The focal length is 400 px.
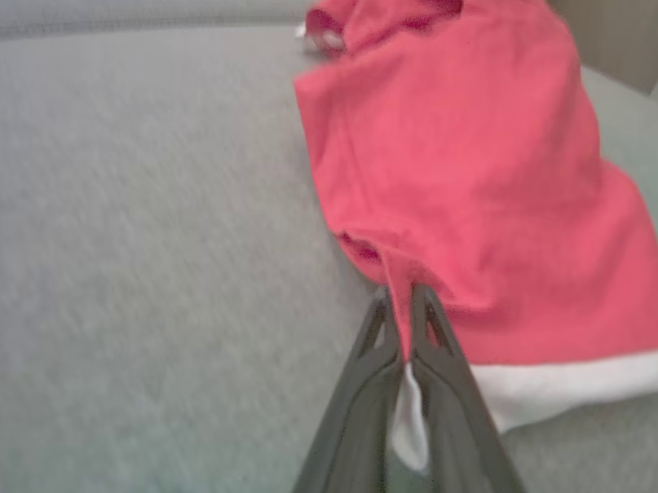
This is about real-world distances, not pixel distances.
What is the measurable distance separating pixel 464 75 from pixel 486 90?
12 mm

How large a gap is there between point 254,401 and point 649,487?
0.383 ft

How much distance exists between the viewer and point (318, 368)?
0.109m

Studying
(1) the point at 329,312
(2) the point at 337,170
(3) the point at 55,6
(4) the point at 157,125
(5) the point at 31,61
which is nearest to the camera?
(1) the point at 329,312

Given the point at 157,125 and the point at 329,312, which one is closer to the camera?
the point at 329,312

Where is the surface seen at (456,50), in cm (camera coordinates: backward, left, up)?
(-16.7, -5.4, 8.4)

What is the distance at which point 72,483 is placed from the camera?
86 mm

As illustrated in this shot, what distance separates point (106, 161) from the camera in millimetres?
159

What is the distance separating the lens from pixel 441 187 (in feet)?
0.429

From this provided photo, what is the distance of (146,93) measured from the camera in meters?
0.203

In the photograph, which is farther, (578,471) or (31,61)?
(31,61)

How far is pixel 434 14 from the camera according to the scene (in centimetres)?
19.5

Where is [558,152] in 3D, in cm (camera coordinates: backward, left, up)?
(-14.2, -8.7, 3.7)

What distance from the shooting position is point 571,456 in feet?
0.332

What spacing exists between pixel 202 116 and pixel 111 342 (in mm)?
119

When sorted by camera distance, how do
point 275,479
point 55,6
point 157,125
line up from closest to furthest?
1. point 275,479
2. point 157,125
3. point 55,6

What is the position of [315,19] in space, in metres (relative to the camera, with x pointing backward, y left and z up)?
(-0.243, 0.007, 0.133)

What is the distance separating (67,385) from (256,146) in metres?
0.113

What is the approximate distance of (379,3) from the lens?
0.201 m

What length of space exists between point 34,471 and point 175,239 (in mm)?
68

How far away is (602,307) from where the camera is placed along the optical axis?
117 mm

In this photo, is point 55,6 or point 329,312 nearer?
point 329,312

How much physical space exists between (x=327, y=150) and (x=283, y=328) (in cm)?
7.3
